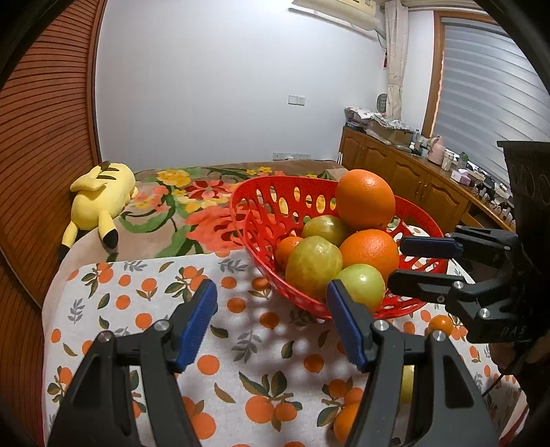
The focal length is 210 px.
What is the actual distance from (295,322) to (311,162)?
138.9 cm

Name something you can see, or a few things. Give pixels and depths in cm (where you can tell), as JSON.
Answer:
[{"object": "red basket", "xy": [261, 206]}, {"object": "yellow plush toy", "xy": [101, 199], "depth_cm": 56.6}]

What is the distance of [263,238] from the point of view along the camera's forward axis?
254 millimetres

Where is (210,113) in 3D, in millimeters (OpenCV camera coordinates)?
(-563, -1030, 1631)

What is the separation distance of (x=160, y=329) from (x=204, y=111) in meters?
1.963

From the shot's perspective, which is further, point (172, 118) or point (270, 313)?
point (172, 118)

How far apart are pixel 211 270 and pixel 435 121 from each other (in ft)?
7.217

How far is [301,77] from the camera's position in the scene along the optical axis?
1625mm

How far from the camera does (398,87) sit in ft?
4.825

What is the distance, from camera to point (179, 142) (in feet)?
5.583

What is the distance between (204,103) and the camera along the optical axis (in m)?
1.559

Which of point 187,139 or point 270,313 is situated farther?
point 187,139

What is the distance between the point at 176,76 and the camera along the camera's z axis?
1.314 meters

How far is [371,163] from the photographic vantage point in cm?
175.6

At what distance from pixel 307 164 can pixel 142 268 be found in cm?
134.6

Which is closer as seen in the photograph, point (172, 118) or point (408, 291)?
point (408, 291)

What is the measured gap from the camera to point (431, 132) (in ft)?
4.648

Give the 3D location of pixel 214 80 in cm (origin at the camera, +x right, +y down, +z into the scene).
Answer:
(-51.0, -127.8, 145.4)
